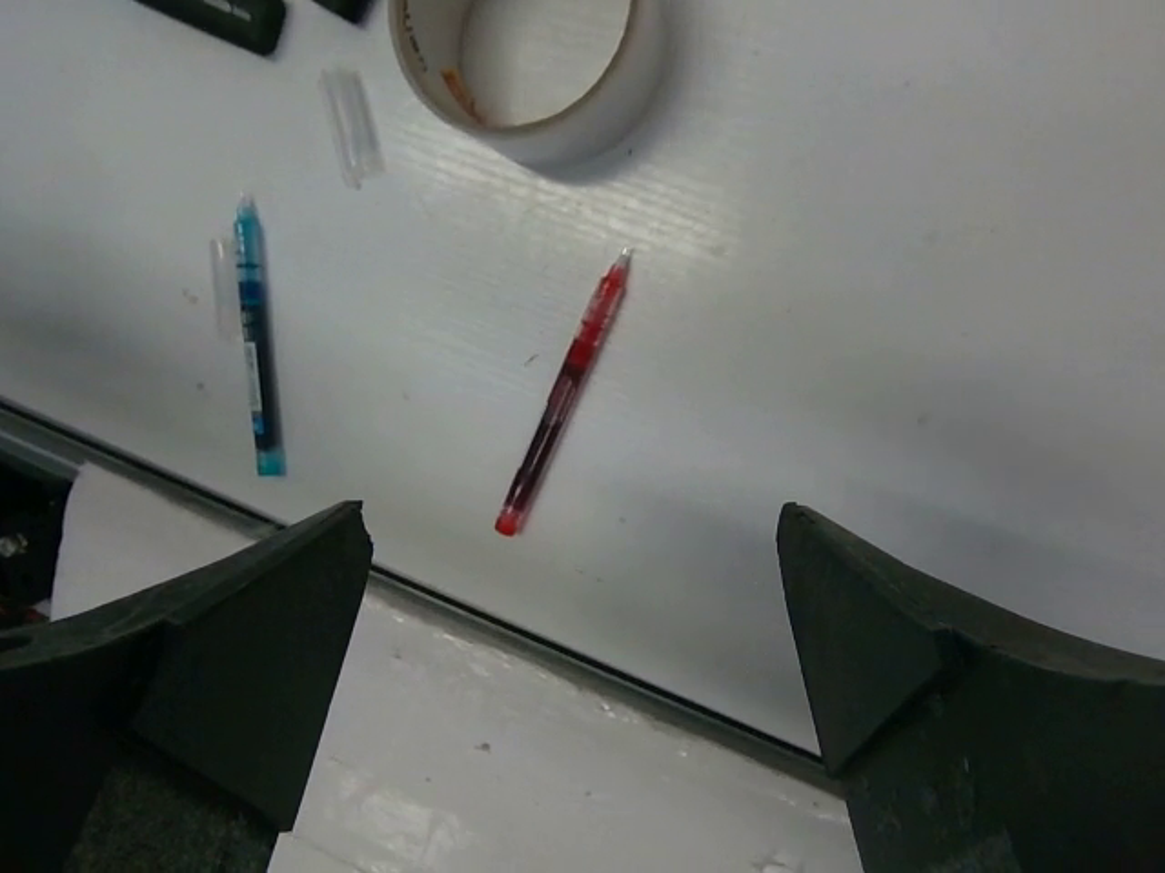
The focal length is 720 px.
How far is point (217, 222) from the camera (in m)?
0.308
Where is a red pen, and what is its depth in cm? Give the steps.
Position in the image: (608, 295)
Edge pixels: (504, 535), (627, 249)
Span in pixels = √((627 - 504)² + (535 - 249)²) = 311 px
Actual span ≈ 12.3 cm
Depth = focal length × actual span / span in pixels = 720 × 12.3 / 311 = 28.5 cm
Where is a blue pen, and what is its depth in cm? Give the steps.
Position in the image: (248, 231)
Edge pixels: (244, 197), (271, 476)
Span in pixels = √((271 - 244)² + (476 - 197)²) = 280 px
Actual span ≈ 12.1 cm
Depth = focal length × actual span / span in pixels = 720 × 12.1 / 280 = 31.1 cm
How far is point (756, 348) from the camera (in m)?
0.260
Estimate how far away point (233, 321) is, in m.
0.314
